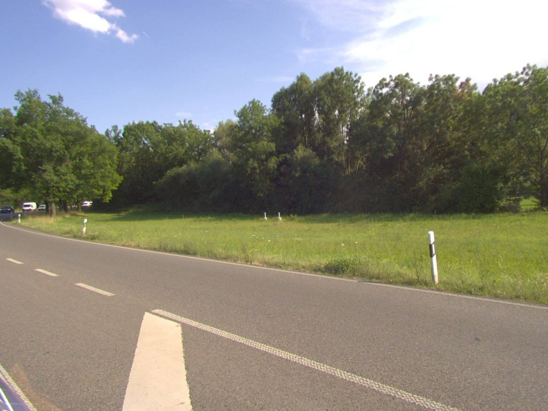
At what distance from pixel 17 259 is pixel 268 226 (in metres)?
22.5

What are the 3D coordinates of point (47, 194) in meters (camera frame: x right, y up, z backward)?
(-29.36, 1.39, -49.30)

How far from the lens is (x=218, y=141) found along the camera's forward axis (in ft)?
250

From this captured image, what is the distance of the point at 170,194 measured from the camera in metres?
65.3

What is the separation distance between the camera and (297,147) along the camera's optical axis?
179 feet

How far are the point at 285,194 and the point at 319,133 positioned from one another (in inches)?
377

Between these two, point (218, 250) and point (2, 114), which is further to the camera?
point (2, 114)

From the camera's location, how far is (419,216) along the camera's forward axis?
111ft

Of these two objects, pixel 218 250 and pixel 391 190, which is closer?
pixel 218 250

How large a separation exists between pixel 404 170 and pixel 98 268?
3715 centimetres

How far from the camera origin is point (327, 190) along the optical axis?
44324 millimetres

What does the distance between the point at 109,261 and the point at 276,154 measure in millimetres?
39737

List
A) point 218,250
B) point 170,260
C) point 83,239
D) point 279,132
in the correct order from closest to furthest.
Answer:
point 170,260, point 218,250, point 83,239, point 279,132

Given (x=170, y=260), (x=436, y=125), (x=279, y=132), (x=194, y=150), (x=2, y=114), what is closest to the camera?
(x=170, y=260)

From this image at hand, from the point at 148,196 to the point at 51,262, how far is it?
69.6 m

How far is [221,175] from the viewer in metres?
56.1

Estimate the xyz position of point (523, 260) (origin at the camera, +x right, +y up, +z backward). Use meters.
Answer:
(7.53, -1.59, -10.77)

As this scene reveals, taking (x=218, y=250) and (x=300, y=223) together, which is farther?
(x=300, y=223)

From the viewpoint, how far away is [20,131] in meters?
42.4

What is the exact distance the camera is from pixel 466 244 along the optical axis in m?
15.1

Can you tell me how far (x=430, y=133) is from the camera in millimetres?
43394

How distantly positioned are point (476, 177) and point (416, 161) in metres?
6.69

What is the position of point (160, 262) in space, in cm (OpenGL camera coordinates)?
(-317, -155, -1053)
